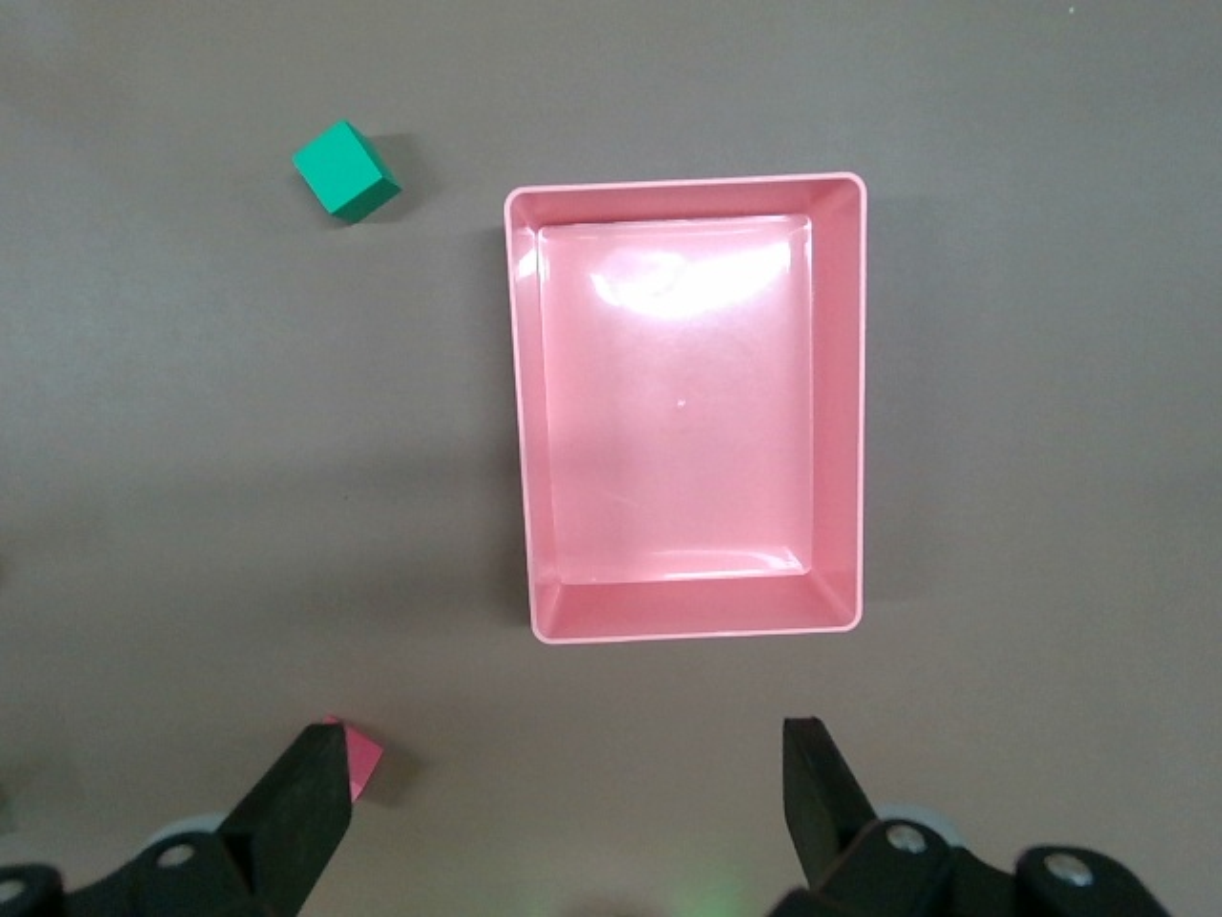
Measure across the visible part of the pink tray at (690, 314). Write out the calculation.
Physical size ≈ 32.7 cm
Edge pixels: (685, 182), (705, 634)
Size in pixels = √((705 − 685)² + (634 − 182)²) = 452 px
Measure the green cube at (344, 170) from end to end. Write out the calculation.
Physical size ≈ 6.6 cm
Edge pixels: (319, 135), (373, 211)
Size in pixels = √((373 − 319)² + (211 − 135)²) = 93 px
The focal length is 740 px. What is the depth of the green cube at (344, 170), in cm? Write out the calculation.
Distance = focal length × physical size / size in pixels = 740 × 6.6 / 93 = 52.5 cm
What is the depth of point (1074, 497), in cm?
62.4
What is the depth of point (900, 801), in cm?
67.3
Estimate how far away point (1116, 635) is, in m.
0.644
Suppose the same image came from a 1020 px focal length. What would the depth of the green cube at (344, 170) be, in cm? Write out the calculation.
Distance = focal length × physical size / size in pixels = 1020 × 6.6 / 93 = 72.4 cm
